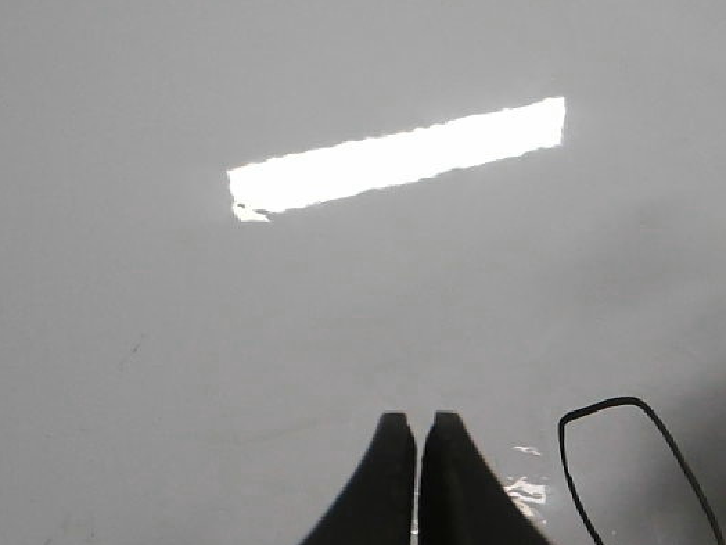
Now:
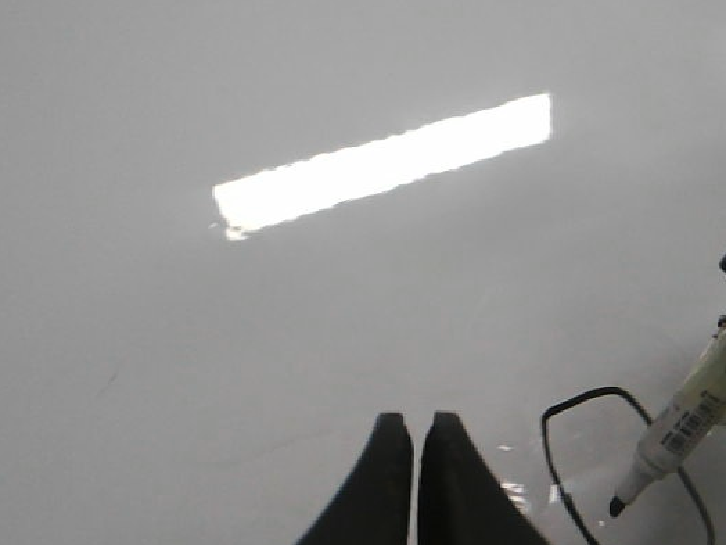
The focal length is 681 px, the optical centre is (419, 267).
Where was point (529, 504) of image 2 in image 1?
[542, 509]
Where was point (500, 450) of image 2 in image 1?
[515, 449]
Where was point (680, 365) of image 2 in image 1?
[698, 377]
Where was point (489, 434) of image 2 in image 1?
[503, 436]
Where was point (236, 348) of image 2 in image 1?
[249, 333]
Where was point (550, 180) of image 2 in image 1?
[574, 183]
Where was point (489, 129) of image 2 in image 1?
[514, 128]
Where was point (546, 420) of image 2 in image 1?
[563, 426]
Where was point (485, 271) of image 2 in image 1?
[505, 270]
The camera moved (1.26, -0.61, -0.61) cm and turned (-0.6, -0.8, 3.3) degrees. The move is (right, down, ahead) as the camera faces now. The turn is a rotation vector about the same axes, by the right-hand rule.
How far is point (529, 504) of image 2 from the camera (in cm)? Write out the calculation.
Same point in image 1: (542, 509)
Lens distortion: small
Corrected for the turn = (542, 509) rotated by (0.6, 0.8, -3.3) degrees = (565, 494)
Disparity in x = 565 − 529 = 36 px
Pixels from centre = 565 − 419 = 146 px
Depth = (focal length × move right − pixels from centre × move ahead) / disparity = (681 × 1.26 − 146 × (-0.61)) / 36 = (858.06 − (-89.06)) / 36 = 947.12 / 36 = 26.3 cm
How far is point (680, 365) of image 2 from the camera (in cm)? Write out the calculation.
Same point in image 1: (698, 377)
Lens distortion: small
Corrected for the turn = (698, 377) rotated by (0.6, 0.8, -3.3) degrees = (714, 354)
Disparity in x = 714 − 680 = 34 px
Pixels from centre = 714 − 419 = 295 px
Depth = (focal length × move right − pixels from centre × move ahead) / disparity = (681 × 1.26 − 295 × (-0.61)) / 34 = (858.06 − (-179.95)) / 34 = 1038.01 / 34 = 30.5 cm
